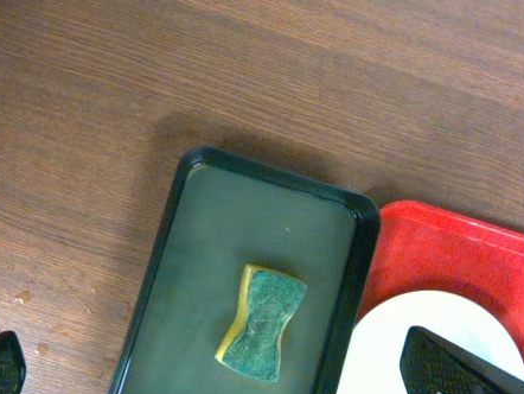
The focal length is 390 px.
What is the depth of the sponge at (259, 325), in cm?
33.9
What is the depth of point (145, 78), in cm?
38.3
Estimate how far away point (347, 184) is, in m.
0.387
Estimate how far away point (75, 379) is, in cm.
35.3
